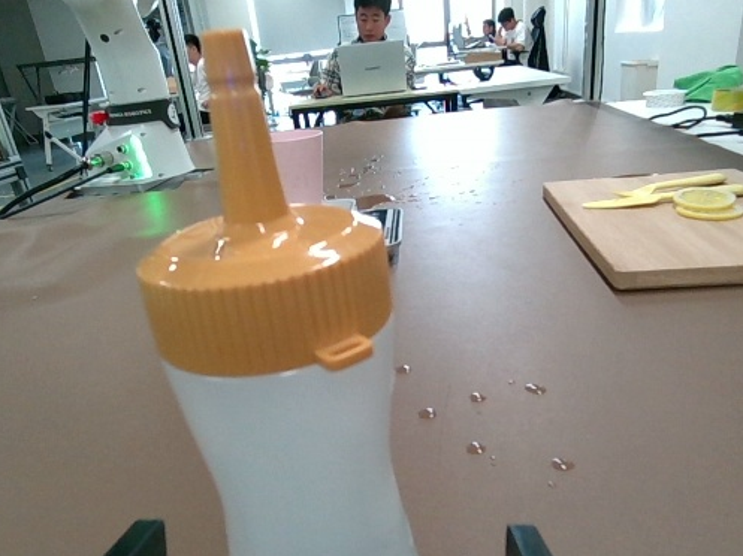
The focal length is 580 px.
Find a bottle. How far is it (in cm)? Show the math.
Position in the image: (299, 486)
Opposite edges: (171, 383), (393, 346)
Size in the image = √((393 - 171)² + (383 - 346)²) = 225 px
Physical size ≈ 4.9 cm
Distance = focal length · physical size / size in the image = 580 · 4.9 / 225 = 12.6 cm
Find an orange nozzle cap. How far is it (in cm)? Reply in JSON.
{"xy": [266, 287], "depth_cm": 10.6}
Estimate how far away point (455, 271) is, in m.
0.539
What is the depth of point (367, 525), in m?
0.135
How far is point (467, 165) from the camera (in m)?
0.988
